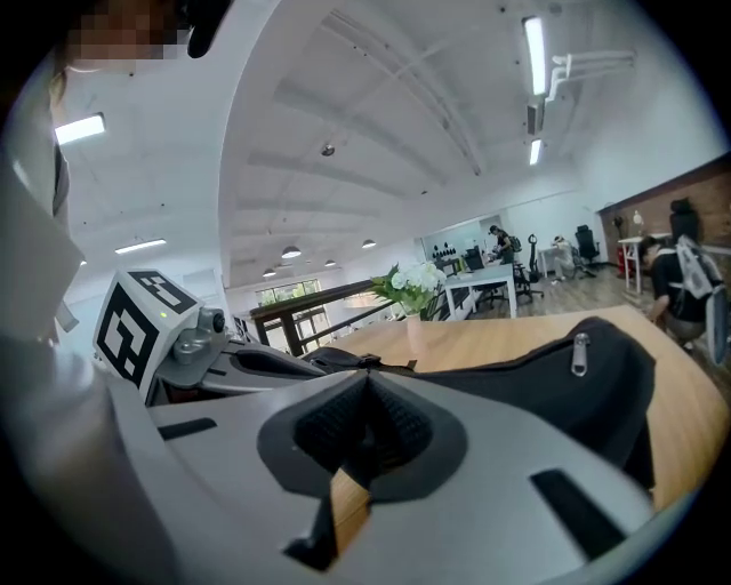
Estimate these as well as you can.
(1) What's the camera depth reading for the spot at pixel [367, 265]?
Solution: 667.1 cm
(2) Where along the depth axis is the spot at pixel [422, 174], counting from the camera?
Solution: 425.3 cm
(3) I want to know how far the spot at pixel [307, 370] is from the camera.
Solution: 15.3 cm
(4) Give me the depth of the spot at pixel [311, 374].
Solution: 15.1 cm
